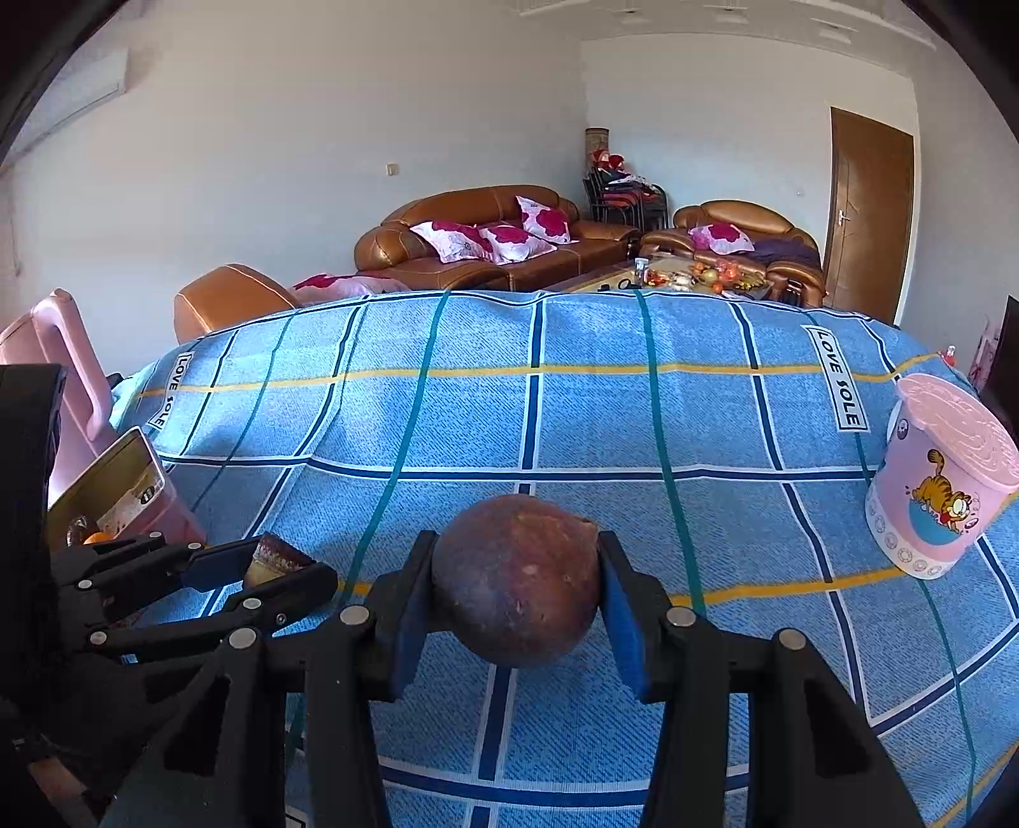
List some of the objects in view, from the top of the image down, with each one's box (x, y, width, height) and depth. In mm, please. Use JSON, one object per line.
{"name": "brown leather sofa", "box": [354, 185, 285, 106], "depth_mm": 2003}
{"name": "pink floral pillow", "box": [517, 196, 55, 49], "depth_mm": 2556}
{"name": "brown leather sofa", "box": [640, 200, 186, 108], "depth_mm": 2471}
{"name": "pink floral pillow", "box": [410, 220, 84, 44], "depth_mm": 1951}
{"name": "pink floral pillow", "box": [688, 223, 67, 32], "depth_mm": 2428}
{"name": "pink floral pillow", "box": [479, 224, 77, 41], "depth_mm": 2158}
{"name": "coffee table", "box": [547, 254, 223, 45], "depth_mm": 1616}
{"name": "brown leather sofa", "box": [174, 264, 126, 79], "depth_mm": 875}
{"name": "pink floral pillow", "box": [290, 274, 120, 32], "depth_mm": 1218}

